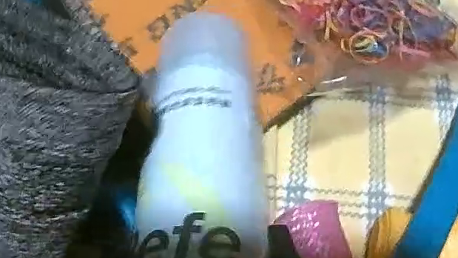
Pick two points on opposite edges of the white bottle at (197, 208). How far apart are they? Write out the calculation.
Actual size ~ 3.2 cm
Edge pixels: (134, 205), (268, 213)
Apparent size = sqrt((268 - 134)**2 + (213 - 205)**2) = 134 px
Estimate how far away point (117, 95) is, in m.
0.095
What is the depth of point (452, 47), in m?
0.149
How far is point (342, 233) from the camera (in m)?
0.133
